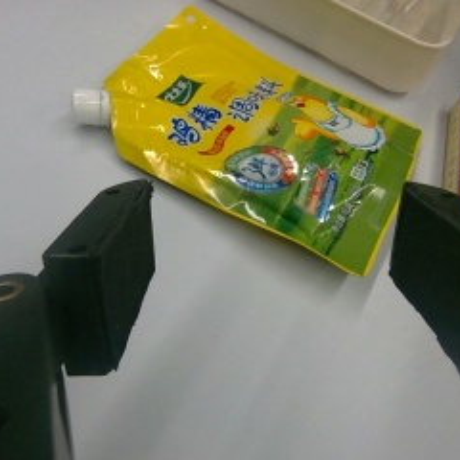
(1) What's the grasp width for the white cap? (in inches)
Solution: 0.8
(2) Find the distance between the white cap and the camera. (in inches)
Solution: 9.4
